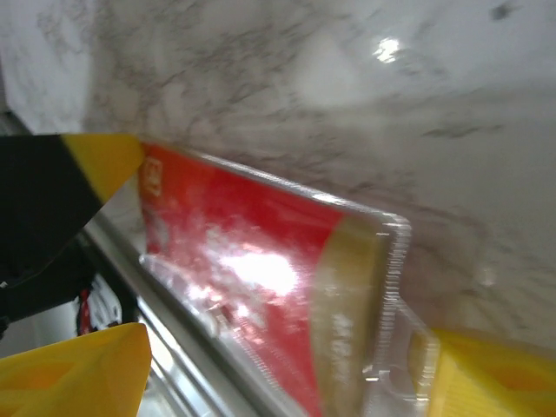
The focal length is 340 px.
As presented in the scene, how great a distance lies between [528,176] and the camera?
7.3 cm

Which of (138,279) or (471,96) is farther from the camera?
(138,279)

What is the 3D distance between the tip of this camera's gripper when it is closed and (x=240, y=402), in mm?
108

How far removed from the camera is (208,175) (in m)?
0.14

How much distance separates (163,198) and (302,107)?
3.70 inches

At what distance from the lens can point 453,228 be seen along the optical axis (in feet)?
0.28

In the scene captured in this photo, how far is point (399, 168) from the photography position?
0.09 meters

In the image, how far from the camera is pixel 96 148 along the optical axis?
0.16m

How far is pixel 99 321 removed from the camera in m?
0.30

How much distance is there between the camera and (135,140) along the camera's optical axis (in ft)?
0.59

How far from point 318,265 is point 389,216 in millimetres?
25

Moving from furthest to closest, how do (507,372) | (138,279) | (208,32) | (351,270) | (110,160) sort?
1. (138,279)
2. (110,160)
3. (208,32)
4. (351,270)
5. (507,372)

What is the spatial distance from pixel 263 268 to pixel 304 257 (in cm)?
2.1

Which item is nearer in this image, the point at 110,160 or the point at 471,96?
the point at 471,96

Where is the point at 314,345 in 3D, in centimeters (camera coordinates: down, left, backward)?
(4.3, -1.2, -11.0)

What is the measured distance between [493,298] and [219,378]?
0.15 metres

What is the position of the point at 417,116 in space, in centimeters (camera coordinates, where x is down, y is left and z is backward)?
(-2.4, -3.6, -8.7)

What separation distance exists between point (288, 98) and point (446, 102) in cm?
5.1

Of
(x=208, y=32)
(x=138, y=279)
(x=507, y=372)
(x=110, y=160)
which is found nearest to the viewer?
(x=507, y=372)

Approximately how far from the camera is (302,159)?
0.12 m

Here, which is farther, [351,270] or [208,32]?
[208,32]

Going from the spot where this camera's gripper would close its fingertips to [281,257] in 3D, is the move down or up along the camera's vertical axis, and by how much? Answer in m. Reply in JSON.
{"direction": "up", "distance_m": 0.021}

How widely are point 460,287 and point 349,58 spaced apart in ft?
0.23

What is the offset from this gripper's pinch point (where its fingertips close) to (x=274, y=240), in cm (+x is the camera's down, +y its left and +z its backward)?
(-2.6, 0.2, -2.1)

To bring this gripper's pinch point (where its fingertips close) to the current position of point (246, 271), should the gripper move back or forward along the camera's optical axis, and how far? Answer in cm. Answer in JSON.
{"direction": "forward", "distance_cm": 3.6}

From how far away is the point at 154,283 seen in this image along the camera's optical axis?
232 mm

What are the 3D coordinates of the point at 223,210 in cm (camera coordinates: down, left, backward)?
(0.0, 2.1, -13.5)
